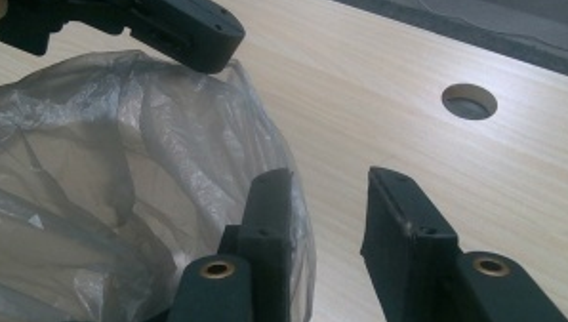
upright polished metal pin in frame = False.
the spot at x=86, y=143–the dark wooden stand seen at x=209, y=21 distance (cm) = Not visible.
